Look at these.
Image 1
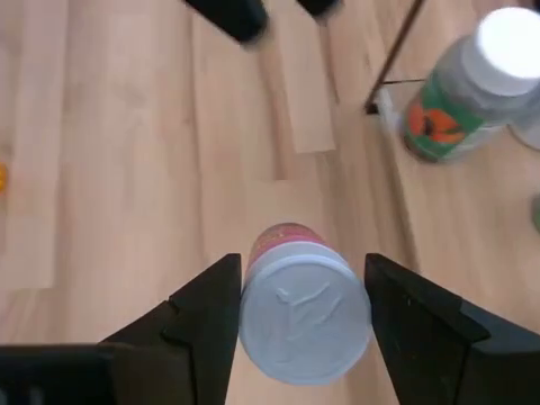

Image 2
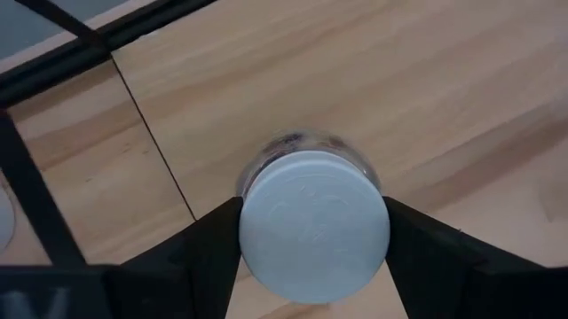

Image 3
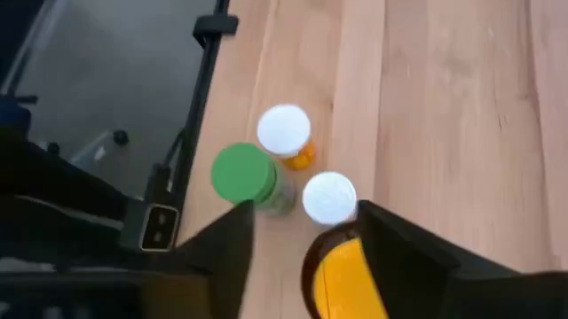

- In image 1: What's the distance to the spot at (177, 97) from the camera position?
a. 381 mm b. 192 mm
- a
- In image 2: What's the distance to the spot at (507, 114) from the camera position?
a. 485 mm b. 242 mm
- b
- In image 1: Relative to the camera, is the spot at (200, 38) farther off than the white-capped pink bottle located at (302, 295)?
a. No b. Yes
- b
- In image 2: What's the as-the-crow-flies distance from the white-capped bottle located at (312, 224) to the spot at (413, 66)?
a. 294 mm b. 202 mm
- b
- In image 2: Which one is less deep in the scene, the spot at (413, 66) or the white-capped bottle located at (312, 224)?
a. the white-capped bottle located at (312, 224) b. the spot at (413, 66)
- a
